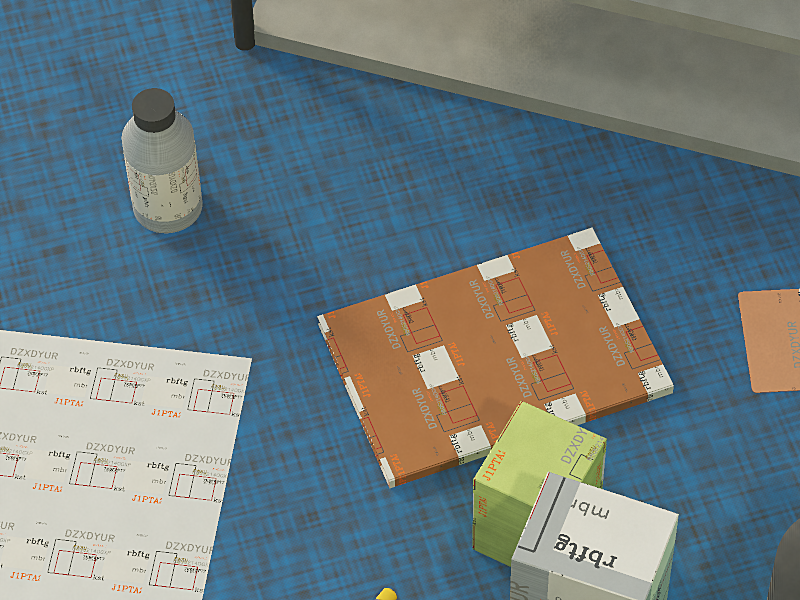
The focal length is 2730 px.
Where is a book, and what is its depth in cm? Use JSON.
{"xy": [491, 354], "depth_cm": 193.7}
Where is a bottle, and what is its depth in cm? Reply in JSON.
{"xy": [161, 164], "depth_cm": 194.4}
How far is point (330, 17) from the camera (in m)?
2.105
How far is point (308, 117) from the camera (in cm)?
207.2
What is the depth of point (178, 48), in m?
2.112
